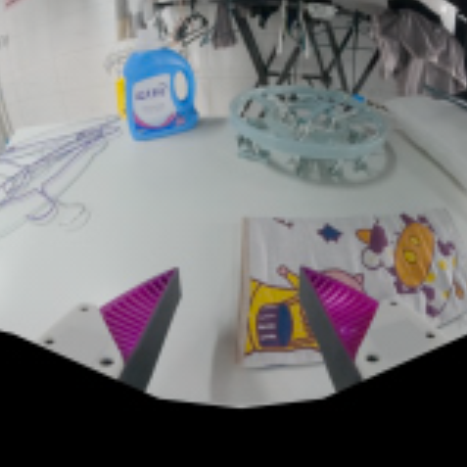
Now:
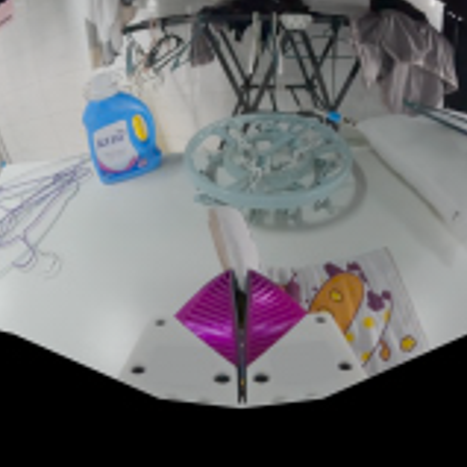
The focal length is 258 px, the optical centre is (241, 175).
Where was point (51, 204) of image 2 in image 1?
[74, 159]
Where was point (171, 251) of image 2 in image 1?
[219, 199]
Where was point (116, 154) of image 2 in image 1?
[154, 108]
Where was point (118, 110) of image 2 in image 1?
[162, 63]
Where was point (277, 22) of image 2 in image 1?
[304, 9]
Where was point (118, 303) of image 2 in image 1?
[162, 251]
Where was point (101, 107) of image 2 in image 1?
[144, 58]
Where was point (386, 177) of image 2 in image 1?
[411, 152]
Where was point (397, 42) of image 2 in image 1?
[414, 39]
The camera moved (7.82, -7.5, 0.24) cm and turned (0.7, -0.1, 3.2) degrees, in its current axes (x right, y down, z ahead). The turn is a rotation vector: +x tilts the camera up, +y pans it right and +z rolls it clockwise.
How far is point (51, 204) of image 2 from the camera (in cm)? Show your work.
Same point in image 1: (74, 159)
Lens distortion: too large to triangulate
Depth ≈ 45.8 cm
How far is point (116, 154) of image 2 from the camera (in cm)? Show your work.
Same point in image 1: (154, 108)
Lens distortion: too large to triangulate
Depth ≈ 49.1 cm
